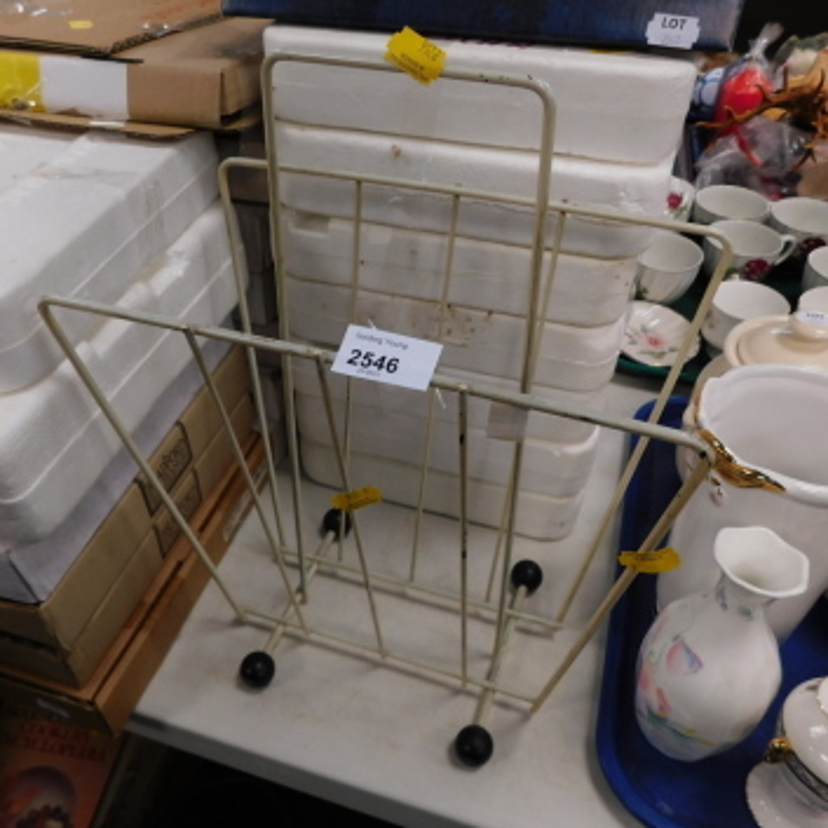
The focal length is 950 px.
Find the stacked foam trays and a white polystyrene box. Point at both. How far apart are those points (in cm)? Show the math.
Stacked foam trays: at (486, 247), depth ≈ 71.7 cm
White polystyrene box: at (491, 111), depth ≈ 66.3 cm
Difference in the image plane ≈ 8.5 cm
Depth difference = 71.7 - 66.3 = 5.4 cm
Distance = √(difference in the image plane² + depth difference²) = √(8.5² + 5.4²) = 10.1 cm
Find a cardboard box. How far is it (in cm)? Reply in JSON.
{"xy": [66, 78], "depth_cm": 74.9}
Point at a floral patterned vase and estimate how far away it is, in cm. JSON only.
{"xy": [718, 650], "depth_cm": 64.2}
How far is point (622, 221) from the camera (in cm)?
65.5
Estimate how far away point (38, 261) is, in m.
0.617
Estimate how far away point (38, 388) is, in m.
0.624
